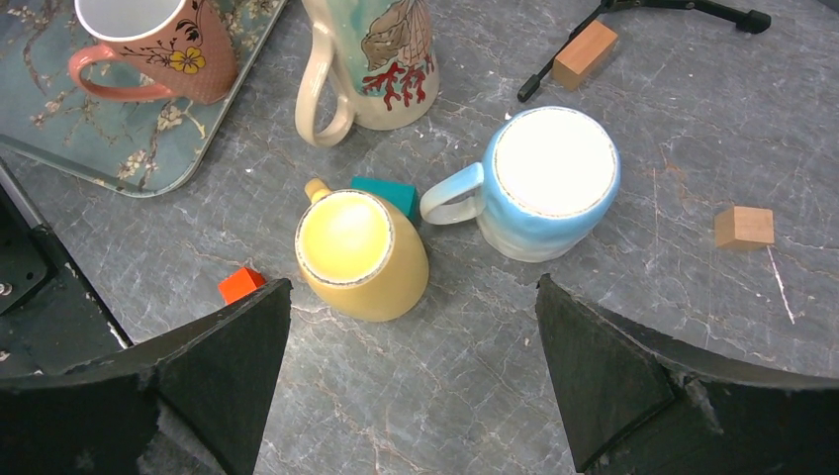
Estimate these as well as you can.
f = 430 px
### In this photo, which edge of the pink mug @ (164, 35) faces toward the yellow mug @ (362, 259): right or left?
right

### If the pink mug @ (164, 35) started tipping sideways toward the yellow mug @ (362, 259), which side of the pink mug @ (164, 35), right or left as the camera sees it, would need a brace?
right

